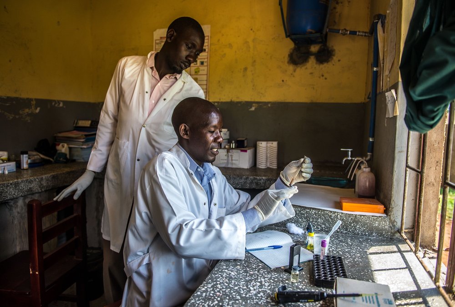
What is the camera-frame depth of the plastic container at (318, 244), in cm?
132.3
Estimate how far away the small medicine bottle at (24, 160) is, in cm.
241.0
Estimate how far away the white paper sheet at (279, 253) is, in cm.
133.3
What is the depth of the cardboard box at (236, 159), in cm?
258.2
